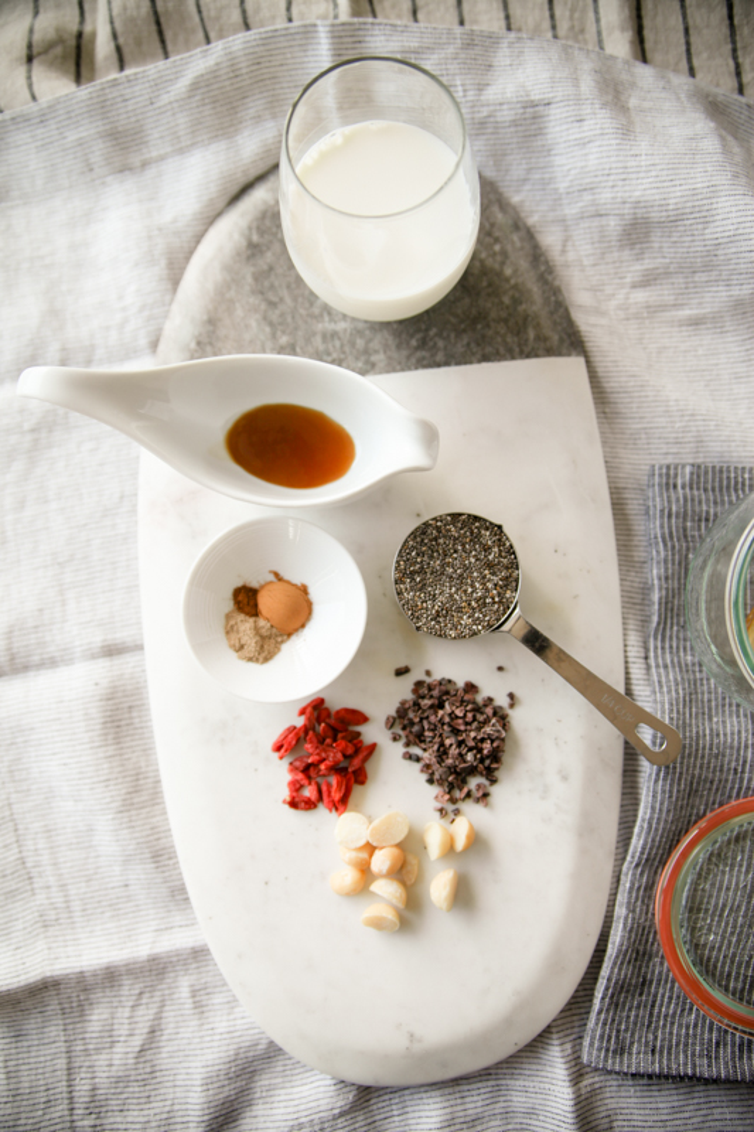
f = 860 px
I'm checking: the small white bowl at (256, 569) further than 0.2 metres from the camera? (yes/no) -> Yes
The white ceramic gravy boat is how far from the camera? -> 0.389 metres
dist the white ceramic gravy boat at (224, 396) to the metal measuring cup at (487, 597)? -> 0.151 metres
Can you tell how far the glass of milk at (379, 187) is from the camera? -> 0.372 metres
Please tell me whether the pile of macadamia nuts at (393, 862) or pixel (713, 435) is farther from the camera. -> Pixel (713, 435)
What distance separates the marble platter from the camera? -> 0.401 metres
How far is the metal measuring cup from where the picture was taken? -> 0.400 metres
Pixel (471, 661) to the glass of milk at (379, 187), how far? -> 0.217 metres
